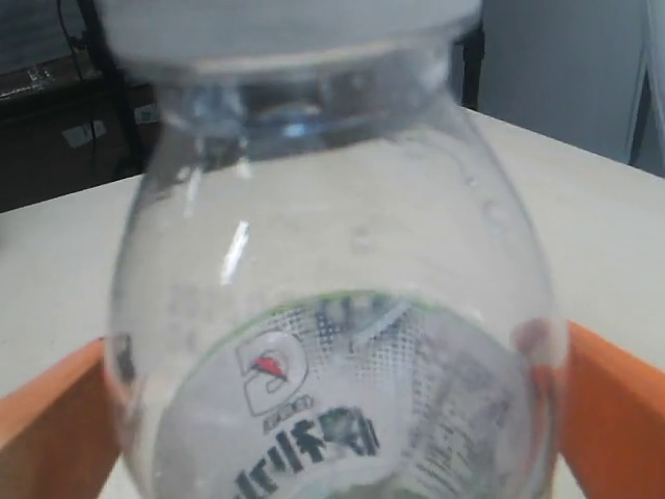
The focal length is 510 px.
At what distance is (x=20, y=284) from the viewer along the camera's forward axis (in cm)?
42.0

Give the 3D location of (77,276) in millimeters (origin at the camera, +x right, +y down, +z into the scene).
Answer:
(-206, 39, 420)

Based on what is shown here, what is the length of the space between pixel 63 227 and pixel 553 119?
849 millimetres

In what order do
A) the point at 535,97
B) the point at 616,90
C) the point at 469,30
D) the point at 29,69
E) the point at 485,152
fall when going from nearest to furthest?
1. the point at 485,152
2. the point at 469,30
3. the point at 616,90
4. the point at 535,97
5. the point at 29,69

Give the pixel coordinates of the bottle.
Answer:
[334, 313]

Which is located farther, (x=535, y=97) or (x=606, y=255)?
(x=535, y=97)

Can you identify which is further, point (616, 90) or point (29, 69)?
point (29, 69)

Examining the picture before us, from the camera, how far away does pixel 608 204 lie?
41.4cm

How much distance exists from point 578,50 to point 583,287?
0.69 m

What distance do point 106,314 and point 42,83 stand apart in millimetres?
1338

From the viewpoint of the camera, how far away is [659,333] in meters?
0.29

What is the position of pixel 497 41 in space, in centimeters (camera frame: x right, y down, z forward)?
(33.5, -37.8, 104.3)

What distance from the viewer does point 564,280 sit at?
1.113 feet

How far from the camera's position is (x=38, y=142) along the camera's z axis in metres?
1.46

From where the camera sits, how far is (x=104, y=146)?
1.51 m

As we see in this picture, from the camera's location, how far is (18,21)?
136.5 cm

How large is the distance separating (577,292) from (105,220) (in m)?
0.42

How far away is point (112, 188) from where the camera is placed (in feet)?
1.88
